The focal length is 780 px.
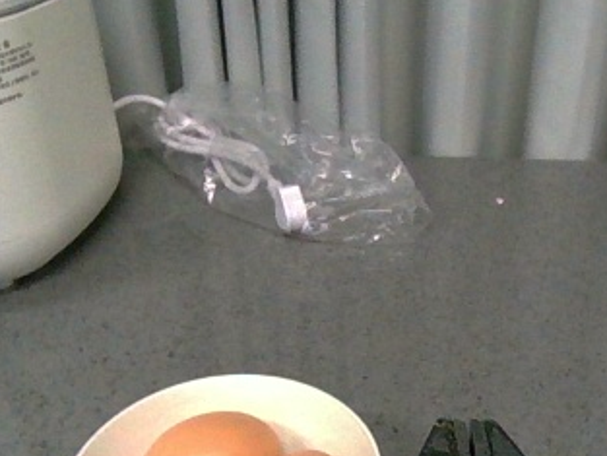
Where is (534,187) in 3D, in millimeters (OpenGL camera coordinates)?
(192, 34, -630)

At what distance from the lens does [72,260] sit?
0.54m

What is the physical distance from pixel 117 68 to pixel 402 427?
1.417 ft

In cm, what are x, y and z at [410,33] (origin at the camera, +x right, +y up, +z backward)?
(9.2, 16.5, -66.1)

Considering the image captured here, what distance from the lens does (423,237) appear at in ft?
1.83

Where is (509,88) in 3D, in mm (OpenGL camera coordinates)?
(182, 124, -676)

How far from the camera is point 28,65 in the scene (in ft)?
1.47

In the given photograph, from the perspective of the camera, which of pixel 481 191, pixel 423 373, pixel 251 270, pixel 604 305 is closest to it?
pixel 423 373

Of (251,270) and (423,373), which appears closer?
(423,373)

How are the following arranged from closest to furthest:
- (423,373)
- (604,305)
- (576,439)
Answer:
(576,439)
(423,373)
(604,305)

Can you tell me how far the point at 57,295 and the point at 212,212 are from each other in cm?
14.4

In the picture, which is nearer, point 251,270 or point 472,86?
point 251,270

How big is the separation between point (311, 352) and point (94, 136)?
0.21 metres

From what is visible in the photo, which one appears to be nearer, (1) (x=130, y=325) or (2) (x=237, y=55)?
(1) (x=130, y=325)

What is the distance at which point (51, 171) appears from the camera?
480 millimetres

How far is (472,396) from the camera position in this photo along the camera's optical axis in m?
0.40

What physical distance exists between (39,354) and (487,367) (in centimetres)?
25.2

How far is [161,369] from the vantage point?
43.0 centimetres

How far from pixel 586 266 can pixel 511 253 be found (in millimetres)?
53

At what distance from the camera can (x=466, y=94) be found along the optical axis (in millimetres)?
665

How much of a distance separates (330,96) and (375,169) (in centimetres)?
12.6

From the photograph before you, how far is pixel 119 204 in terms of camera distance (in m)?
0.63

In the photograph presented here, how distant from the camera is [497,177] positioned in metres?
0.65
